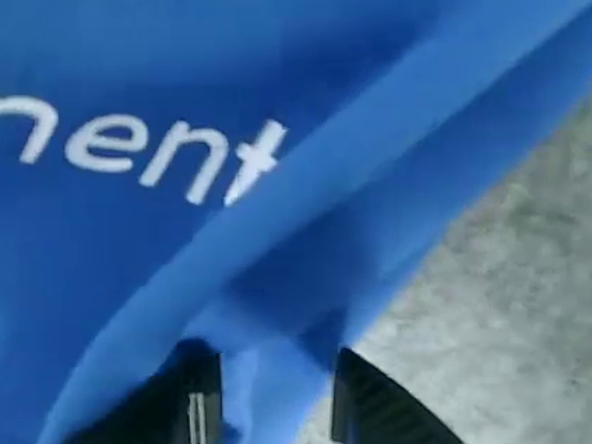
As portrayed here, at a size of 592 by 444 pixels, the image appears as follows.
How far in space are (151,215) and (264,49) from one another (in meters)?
0.035

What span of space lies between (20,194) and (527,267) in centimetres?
10.6

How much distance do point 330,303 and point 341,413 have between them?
0.023m

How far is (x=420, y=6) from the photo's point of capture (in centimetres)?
10.8

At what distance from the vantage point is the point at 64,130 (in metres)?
0.100

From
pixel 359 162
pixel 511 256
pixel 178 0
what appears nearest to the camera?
pixel 178 0

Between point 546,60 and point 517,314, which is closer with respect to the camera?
point 546,60

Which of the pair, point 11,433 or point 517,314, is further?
point 517,314

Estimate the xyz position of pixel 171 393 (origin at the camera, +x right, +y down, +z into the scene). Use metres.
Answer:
(-0.023, 0.031, 0.113)

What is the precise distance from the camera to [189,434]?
114mm

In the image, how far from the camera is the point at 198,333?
0.401 feet

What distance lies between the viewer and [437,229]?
0.422 feet

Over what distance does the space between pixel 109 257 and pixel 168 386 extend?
26 millimetres

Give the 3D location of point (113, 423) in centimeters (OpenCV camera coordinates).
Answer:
(-3.1, 3.4, 10.3)

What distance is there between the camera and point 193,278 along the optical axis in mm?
117

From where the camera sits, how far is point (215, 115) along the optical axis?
10.7 cm

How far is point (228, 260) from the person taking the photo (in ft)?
0.387

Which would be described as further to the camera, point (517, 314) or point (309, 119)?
point (517, 314)

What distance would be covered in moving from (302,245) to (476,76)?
0.043 metres

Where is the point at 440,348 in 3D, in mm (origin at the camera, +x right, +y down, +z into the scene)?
(34, 30, 149)

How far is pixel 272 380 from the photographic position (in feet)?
0.442

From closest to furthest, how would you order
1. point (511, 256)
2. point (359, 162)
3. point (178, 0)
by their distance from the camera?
point (178, 0) → point (359, 162) → point (511, 256)
